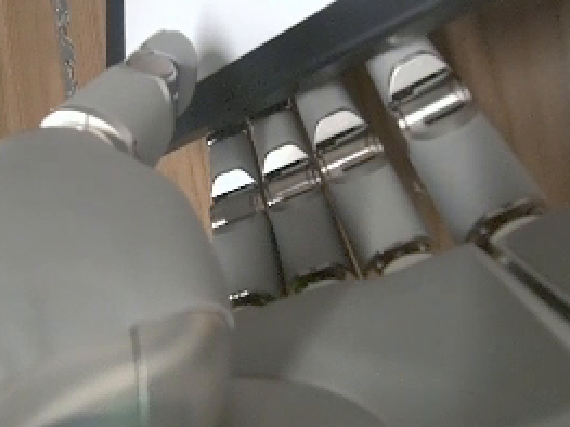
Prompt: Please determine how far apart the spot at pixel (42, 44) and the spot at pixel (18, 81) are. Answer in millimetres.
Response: 46mm

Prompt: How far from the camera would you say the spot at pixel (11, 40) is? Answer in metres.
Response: 0.353m

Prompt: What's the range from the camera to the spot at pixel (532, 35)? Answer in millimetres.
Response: 167mm

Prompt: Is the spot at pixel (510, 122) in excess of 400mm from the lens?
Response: no

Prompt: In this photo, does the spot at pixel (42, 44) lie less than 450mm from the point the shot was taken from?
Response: yes

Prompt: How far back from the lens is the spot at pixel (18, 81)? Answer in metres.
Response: 0.353m

